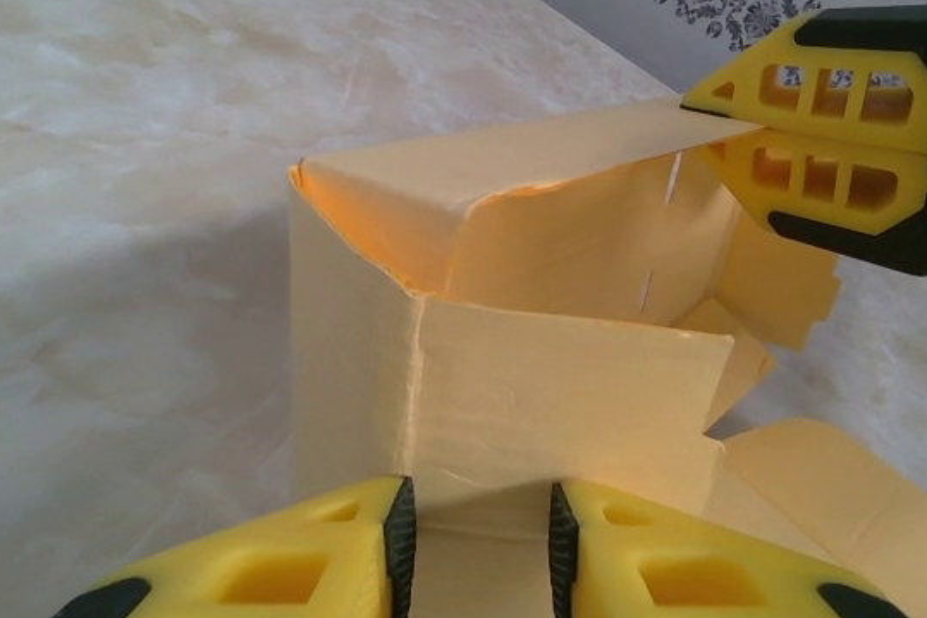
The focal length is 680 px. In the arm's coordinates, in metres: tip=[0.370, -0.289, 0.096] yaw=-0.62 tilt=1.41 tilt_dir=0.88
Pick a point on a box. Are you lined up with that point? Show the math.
Box: pixel (523, 345)
Going straight down, the gripper lands at: (482, 512)
Error right in the picture ≈ -0.005 m, ignoring height (the point only appears right of the landing spot because of the viewpoint)
Error up in the picture ≈ 0.006 m
Picture right, in the arm's axes = (cos(yaw), sin(yaw)) = (cos(-0.62), sin(-0.62)) = (0.814, -0.581)
Picture up, in the arm's axes = (-sin(yaw), cos(yaw)) = (0.581, 0.814)
Move = error right × picture right + error up × picture up = -0.005 × (0.814, -0.581) + 0.006 × (0.581, 0.814) = (-0.001, 0.008) m
Target = tip + move = (0.370, -0.289) + (-0.001, 0.008) = (0.369, -0.281) m
Length of the move = √((-0.001)² + 0.008²) = 0.008 m
Lined up (within 0.02 m)? 0.008 < 0.02, so yes
